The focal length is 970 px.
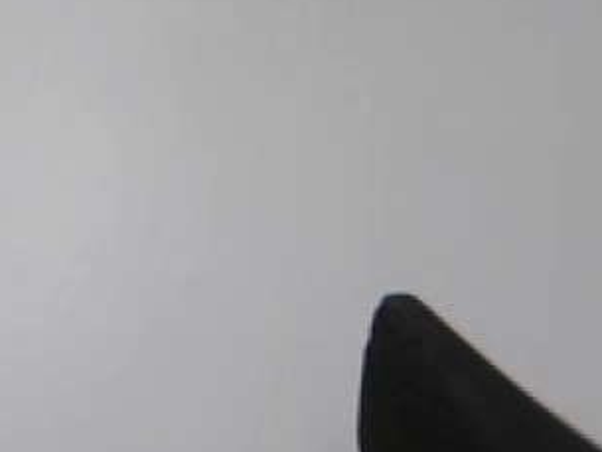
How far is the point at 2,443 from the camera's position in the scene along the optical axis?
1.020 ft

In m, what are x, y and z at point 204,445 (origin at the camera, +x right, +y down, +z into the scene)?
(-0.032, 0.071, 0.319)

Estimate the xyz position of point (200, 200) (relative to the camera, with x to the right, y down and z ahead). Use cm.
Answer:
(-3.7, -0.9, 35.1)

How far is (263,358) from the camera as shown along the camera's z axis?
0.332 meters

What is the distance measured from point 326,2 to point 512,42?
74 mm

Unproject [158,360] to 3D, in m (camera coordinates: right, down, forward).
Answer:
(-0.048, 0.046, 0.327)

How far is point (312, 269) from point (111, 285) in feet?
0.234

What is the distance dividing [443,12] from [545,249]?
0.342 feet

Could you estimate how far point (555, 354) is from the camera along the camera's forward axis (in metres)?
0.346

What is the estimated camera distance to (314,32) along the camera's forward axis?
0.385 metres

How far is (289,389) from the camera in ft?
1.081

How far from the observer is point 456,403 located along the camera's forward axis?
3.75 inches

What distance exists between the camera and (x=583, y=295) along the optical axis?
14.02 inches

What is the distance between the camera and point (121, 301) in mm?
333

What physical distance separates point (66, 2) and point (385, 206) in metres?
0.150

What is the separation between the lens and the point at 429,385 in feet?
0.327

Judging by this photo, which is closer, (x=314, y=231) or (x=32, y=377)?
(x=32, y=377)

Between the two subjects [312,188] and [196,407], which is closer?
[196,407]

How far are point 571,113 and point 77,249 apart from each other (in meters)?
0.193

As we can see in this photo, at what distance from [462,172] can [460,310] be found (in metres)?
0.054

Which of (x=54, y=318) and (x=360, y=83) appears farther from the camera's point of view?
(x=360, y=83)
